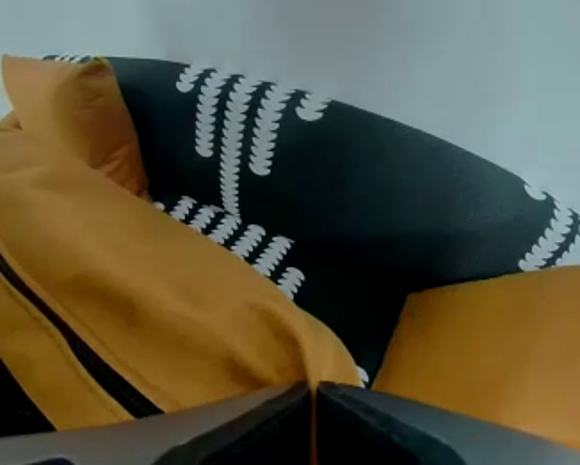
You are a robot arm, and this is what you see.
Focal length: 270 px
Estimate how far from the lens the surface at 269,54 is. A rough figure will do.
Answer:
Approx. 432 mm.
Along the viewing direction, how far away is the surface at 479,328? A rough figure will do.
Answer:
Approx. 293 mm.
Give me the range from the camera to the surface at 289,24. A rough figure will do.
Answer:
Approx. 377 mm.
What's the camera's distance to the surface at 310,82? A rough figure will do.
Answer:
Approx. 439 mm.
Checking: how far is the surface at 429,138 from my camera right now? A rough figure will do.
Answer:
Approx. 389 mm.
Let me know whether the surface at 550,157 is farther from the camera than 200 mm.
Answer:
Yes.
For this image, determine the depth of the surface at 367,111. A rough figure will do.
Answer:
Approx. 422 mm.
